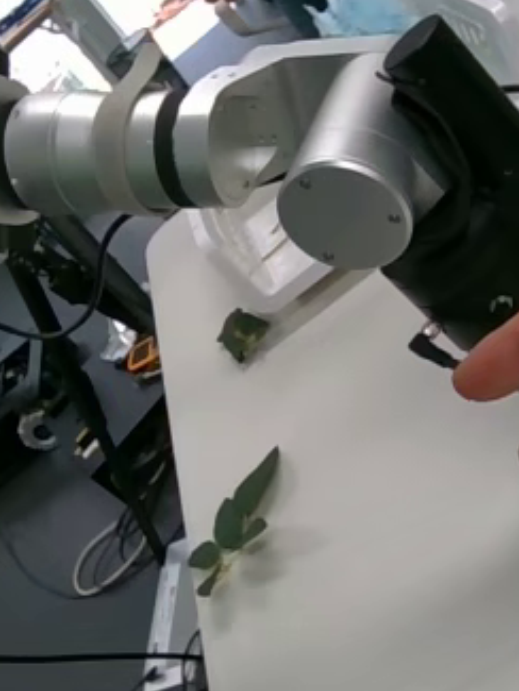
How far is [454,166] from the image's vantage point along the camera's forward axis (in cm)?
39.2

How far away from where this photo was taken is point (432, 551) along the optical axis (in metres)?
0.565

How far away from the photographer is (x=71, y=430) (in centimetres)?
264.4

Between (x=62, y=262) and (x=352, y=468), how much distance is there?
0.767 m

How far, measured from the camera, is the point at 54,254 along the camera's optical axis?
1.292 m

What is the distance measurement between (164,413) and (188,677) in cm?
72.9

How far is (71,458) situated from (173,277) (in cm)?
155.7

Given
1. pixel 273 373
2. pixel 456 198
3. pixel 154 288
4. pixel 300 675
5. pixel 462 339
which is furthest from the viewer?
pixel 154 288

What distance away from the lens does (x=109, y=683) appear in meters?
1.804

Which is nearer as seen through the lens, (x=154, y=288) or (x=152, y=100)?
(x=152, y=100)

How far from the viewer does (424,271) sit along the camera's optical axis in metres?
0.420

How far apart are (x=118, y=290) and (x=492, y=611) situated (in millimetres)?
894

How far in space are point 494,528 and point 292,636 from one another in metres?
0.166

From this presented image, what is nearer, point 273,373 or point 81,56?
point 273,373

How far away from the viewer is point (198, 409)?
0.866 metres

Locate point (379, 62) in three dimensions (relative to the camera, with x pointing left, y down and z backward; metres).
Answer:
(-0.060, -0.140, -0.413)

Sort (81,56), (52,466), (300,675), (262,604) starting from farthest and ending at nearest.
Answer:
(81,56)
(52,466)
(262,604)
(300,675)

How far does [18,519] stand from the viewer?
250.3cm

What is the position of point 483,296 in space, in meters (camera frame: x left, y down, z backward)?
(-0.114, -0.025, -0.421)

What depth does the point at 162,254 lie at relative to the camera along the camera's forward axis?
3.888ft

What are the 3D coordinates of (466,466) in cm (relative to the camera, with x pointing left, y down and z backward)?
(-14.9, 8.7, -59.6)

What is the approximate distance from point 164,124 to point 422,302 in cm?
17.0

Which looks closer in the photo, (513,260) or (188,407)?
(513,260)
